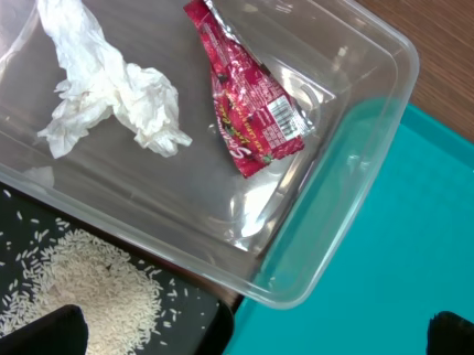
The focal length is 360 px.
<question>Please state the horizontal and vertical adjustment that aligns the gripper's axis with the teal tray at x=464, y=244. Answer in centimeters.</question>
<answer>Right by 20.3 centimeters, down by 12.2 centimeters</answer>
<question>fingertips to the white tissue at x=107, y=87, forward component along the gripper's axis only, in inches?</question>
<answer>7.0 inches</answer>
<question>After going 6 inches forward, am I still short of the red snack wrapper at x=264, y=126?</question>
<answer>Yep</answer>
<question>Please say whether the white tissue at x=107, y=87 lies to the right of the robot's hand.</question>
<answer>Nope</answer>
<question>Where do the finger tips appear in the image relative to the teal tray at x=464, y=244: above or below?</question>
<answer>Below</answer>
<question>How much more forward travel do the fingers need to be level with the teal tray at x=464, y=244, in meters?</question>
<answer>0.226 meters</answer>
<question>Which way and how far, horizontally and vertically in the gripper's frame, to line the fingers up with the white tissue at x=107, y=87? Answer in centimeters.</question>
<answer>Left by 10.2 centimeters, up by 3.4 centimeters</answer>
